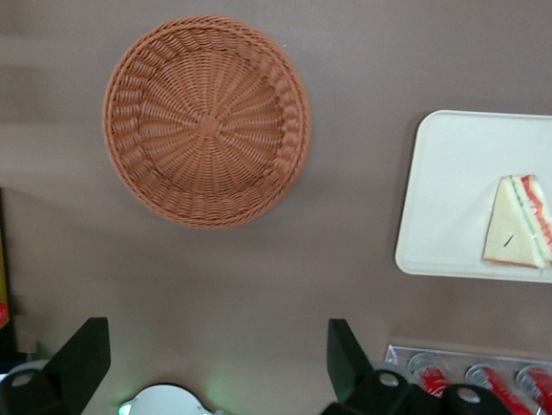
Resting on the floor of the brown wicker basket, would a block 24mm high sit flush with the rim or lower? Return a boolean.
true

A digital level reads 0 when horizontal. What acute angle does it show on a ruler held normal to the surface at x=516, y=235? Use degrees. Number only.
3

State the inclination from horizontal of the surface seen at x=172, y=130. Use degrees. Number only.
3

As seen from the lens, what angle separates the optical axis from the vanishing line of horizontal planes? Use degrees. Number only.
73

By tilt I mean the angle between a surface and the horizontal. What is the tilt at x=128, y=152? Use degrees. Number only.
60

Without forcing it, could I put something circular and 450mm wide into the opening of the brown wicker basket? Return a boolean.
false

